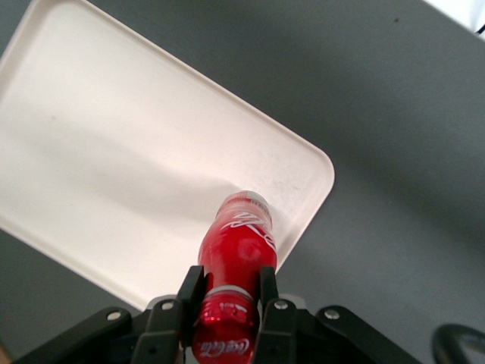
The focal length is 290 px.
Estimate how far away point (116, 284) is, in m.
0.350
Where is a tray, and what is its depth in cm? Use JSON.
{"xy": [125, 148], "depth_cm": 33.8}
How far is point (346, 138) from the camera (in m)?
0.346
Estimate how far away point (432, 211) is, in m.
0.356
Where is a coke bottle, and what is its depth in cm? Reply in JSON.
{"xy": [238, 244], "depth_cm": 15.9}
